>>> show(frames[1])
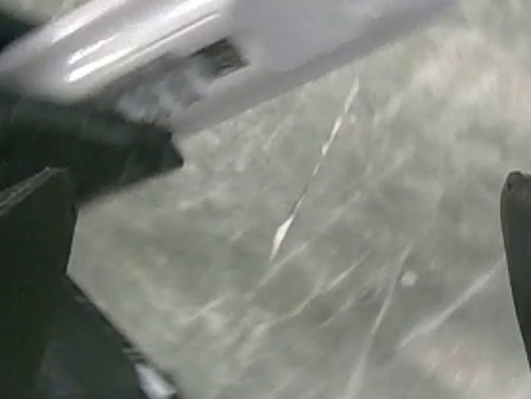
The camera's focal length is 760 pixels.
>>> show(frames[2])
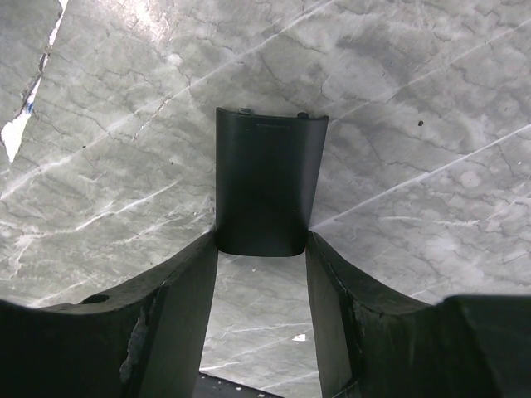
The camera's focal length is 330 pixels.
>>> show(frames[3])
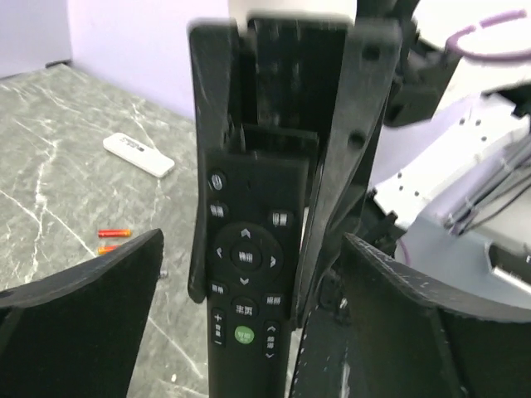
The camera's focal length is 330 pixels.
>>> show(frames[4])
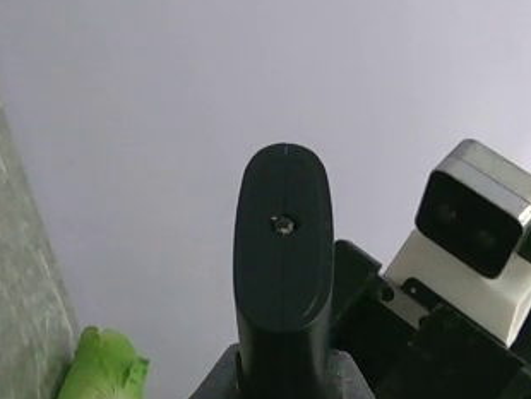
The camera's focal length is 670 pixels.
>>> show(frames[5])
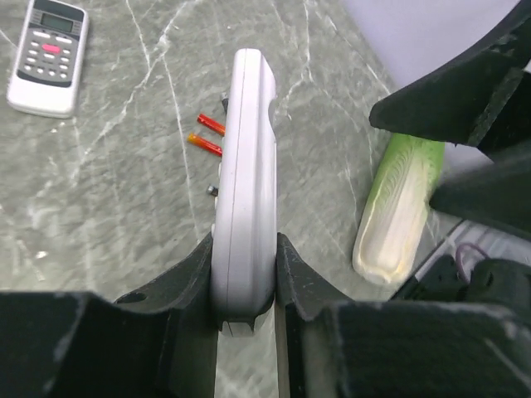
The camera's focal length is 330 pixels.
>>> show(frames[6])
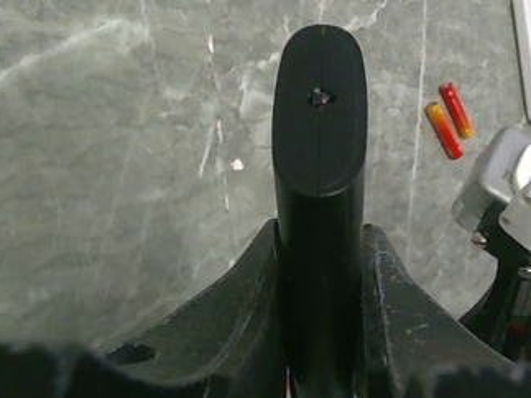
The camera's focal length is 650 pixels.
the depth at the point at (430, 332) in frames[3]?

6.9 cm

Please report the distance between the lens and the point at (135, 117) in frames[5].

35.5 cm

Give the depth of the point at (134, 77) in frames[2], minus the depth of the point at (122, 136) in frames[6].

-14.9 cm

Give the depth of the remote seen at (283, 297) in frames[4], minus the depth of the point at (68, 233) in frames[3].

-36.1 cm

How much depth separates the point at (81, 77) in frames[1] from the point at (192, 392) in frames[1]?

26.0 cm

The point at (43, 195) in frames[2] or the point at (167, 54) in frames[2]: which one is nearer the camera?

The point at (167, 54) in frames[2]

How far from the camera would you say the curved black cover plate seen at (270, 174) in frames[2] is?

12.2 cm

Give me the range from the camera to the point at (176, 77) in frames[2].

10.7 cm

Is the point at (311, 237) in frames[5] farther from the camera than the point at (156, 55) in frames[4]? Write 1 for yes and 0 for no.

0

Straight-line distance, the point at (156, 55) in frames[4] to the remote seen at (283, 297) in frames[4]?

79.0 cm

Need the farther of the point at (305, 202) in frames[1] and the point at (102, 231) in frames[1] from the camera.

The point at (102, 231) in frames[1]

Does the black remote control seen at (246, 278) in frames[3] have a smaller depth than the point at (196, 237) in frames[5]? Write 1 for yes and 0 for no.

1

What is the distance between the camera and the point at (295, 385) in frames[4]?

9.7 cm

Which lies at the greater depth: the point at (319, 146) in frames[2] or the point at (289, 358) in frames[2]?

The point at (289, 358) in frames[2]

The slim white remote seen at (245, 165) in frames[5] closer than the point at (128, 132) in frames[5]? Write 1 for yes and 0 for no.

1

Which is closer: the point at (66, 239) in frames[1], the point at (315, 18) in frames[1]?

The point at (66, 239) in frames[1]

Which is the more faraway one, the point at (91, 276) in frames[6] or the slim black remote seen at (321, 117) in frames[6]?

The point at (91, 276) in frames[6]

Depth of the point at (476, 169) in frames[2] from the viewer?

13.2 cm

